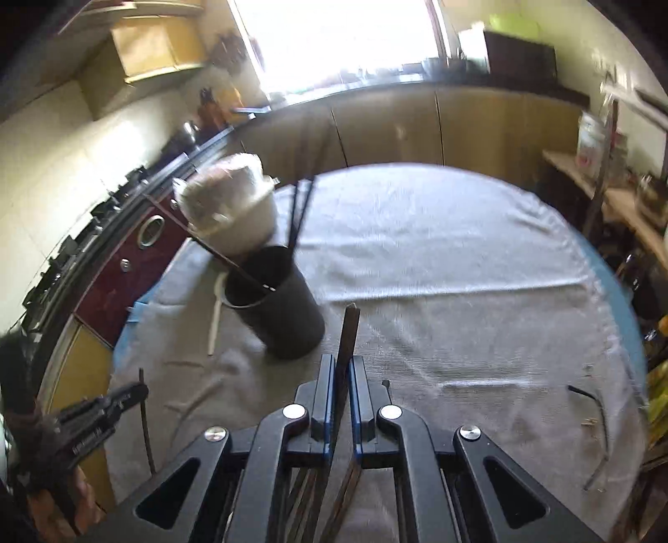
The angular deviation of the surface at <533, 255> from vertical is 90 degrees.
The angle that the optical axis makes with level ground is 42 degrees.
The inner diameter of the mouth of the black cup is 6.9 cm.
